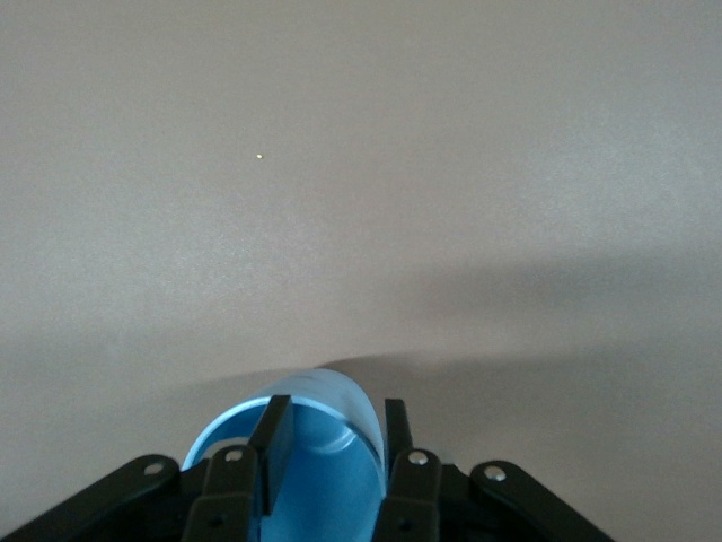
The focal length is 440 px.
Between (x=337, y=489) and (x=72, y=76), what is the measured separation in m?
0.287

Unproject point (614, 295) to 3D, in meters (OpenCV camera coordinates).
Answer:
(0.148, 0.012, 0.257)

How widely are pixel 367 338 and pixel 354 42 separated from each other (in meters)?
0.176

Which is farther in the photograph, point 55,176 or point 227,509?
point 55,176

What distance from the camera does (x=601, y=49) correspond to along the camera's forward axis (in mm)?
255

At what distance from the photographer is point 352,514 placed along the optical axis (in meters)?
0.203

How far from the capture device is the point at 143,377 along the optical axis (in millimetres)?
265

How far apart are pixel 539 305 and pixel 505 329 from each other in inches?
0.96

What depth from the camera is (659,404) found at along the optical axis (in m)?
0.257

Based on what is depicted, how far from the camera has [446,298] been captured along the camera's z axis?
0.260 metres

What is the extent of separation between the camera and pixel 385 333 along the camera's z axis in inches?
10.27

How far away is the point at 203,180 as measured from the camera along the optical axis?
26.3 cm

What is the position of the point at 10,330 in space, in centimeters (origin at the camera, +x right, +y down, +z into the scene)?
(-21.8, 3.4, 26.7)

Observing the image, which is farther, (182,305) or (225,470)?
(182,305)

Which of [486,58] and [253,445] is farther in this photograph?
[486,58]

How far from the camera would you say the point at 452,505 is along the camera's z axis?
0.353ft

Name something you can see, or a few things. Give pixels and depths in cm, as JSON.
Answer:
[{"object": "cup", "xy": [310, 453], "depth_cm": 25.9}]

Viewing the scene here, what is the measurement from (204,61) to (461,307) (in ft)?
0.701
